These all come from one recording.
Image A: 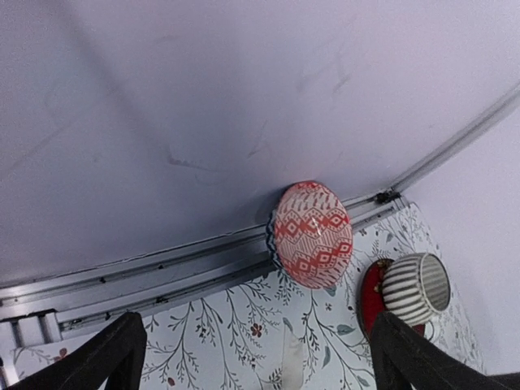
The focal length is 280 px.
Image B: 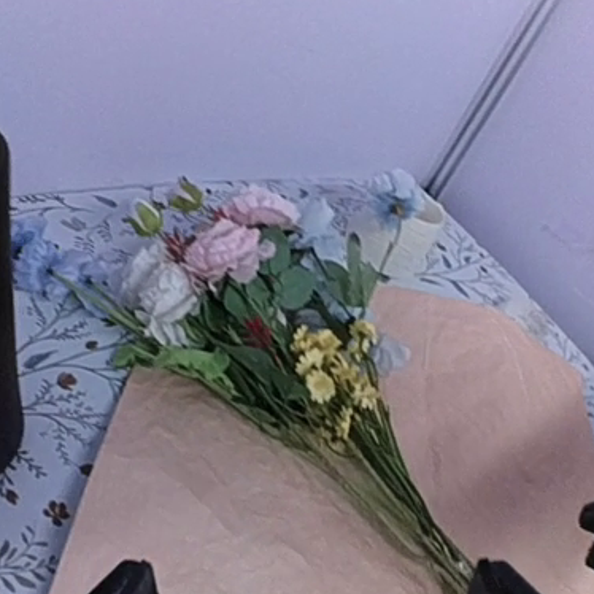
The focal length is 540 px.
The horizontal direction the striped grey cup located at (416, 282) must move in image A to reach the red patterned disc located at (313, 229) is left.
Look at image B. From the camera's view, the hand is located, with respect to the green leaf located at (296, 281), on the right.
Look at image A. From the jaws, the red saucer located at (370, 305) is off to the right as seen in the photo.
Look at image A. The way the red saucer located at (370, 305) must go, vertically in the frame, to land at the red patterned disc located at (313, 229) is up.
